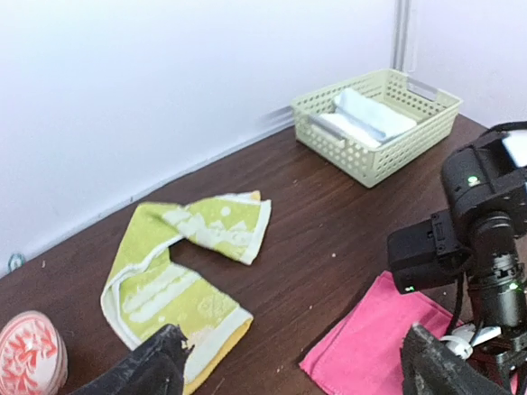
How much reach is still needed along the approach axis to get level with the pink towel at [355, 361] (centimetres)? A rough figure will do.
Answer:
11
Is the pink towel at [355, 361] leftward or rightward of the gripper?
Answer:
right
